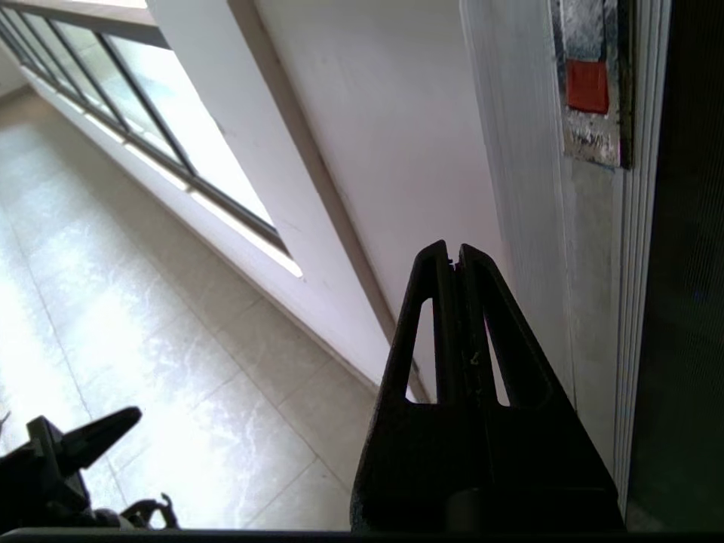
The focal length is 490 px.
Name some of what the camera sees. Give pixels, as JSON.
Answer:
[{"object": "latch", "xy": [587, 87]}]

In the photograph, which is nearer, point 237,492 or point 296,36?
point 296,36

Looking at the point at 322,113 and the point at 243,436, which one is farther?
the point at 243,436

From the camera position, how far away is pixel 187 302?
2.531 metres

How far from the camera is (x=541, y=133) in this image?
17.7 centimetres

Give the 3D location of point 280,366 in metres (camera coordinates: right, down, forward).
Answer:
(-0.313, 0.377, 1.977)

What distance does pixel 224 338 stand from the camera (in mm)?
2238

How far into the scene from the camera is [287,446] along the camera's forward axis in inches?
67.29

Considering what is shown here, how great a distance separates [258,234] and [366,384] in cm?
67.2

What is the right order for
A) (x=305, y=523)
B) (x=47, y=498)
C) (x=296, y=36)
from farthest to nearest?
(x=305, y=523)
(x=296, y=36)
(x=47, y=498)

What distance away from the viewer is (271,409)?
184.7 cm

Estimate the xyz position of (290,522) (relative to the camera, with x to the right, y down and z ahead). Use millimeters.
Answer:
(-213, 770, 1510)

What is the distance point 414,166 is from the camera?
0.714 m

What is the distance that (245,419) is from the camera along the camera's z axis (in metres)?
1.871

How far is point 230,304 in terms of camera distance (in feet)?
7.806

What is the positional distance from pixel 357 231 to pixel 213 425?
123.6 centimetres

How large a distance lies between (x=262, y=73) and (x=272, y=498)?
4.313ft

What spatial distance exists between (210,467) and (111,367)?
3.026 feet
